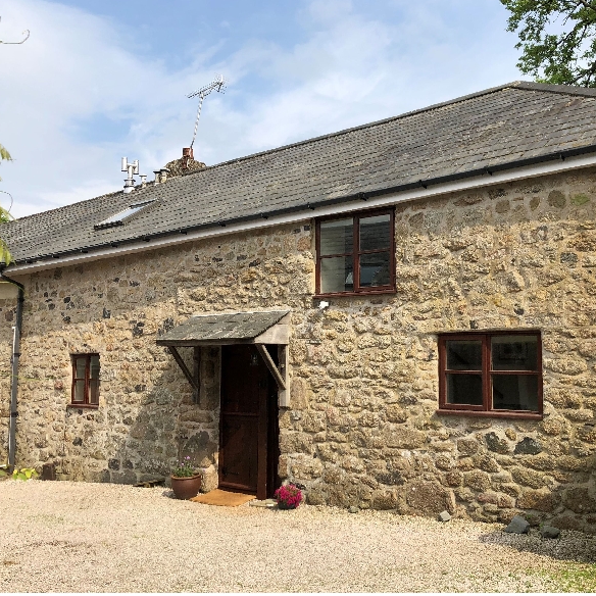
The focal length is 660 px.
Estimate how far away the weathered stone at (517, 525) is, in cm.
702.0
